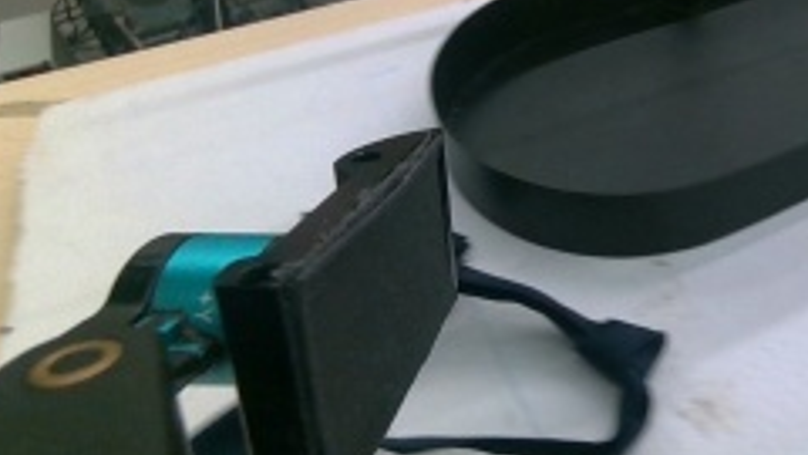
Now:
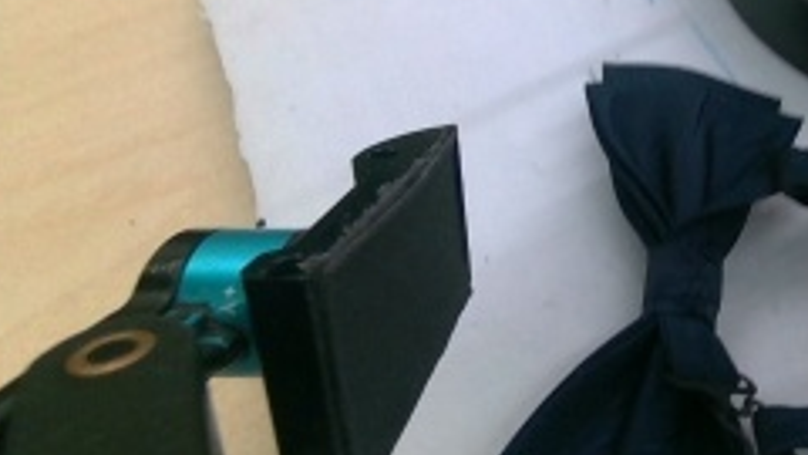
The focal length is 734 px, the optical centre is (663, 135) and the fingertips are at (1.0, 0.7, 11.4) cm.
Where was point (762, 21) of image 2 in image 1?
[468, 187]
